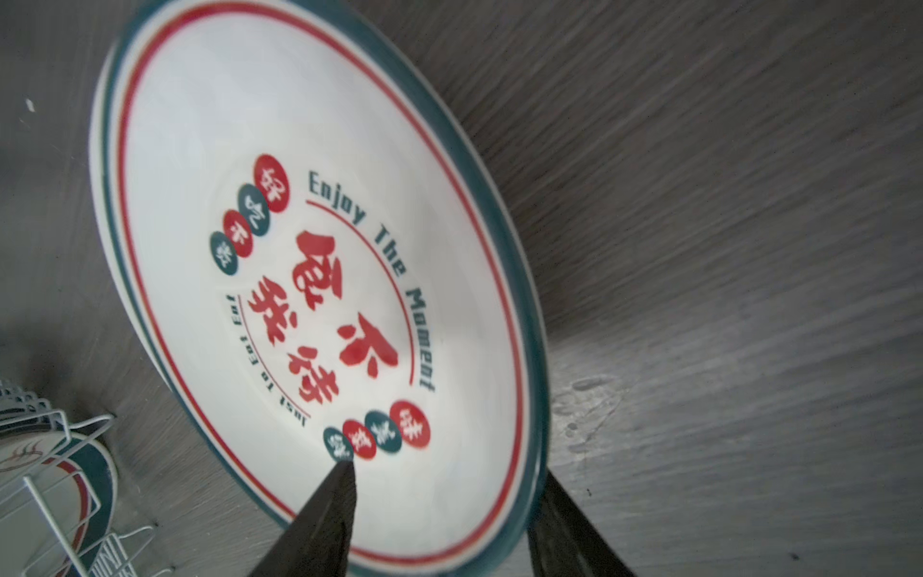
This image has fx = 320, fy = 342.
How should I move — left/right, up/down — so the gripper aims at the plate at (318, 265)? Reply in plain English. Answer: 2.0 inches left and 1.6 inches up to line up with the plate at (318, 265).
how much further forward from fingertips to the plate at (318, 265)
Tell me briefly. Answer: Approx. 2.0 inches.
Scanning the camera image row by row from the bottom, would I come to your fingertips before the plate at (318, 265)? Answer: Yes.
